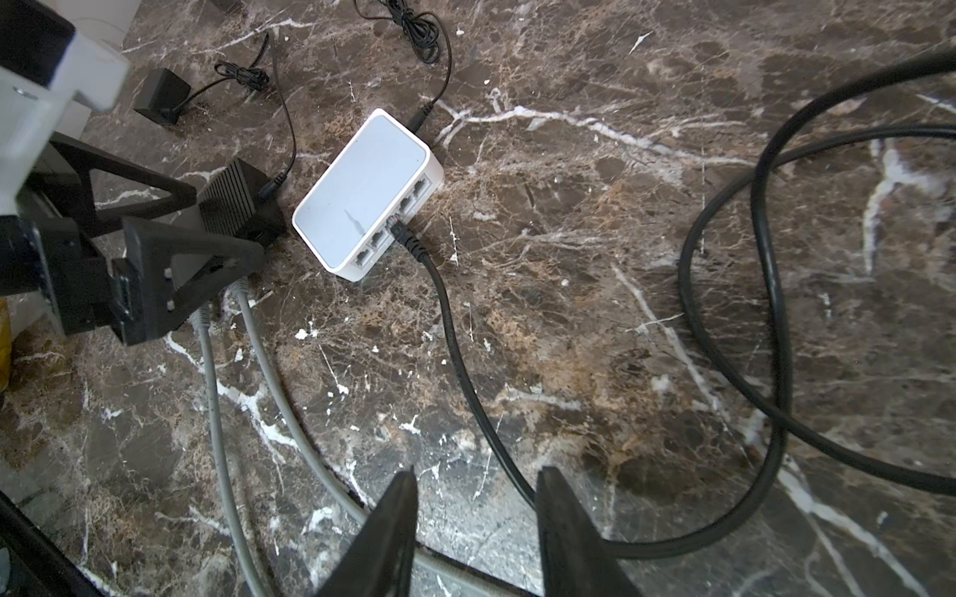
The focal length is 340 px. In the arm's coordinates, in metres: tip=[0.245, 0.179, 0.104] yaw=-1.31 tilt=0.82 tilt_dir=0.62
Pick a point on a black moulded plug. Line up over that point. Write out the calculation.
Black moulded plug: at (404, 235)
Going straight down, the gripper lands at: (536, 445)
Offset right in the picture ≈ -0.077 m
Offset up in the picture ≈ 0.119 m
Picture right, in the arm's axes = (cos(yaw), sin(yaw)) = (cos(-1.31), sin(-1.31)) = (0.258, -0.966)
Picture up, in the arm's axes = (-sin(yaw), cos(yaw)) = (0.966, 0.258)
Move = offset right · picture right + offset up · picture up = -0.077 · (0.258, -0.966) + 0.119 · (0.966, 0.258) = (0.095, 0.105) m
New position = tip + move = (0.245, 0.179) + (0.095, 0.105) = (0.340, 0.284) m
Length of the move = √(0.095² + 0.105²) = 0.142 m
Lined up already (within 0.02 m)? 0.142 ≥ 0.02, so no
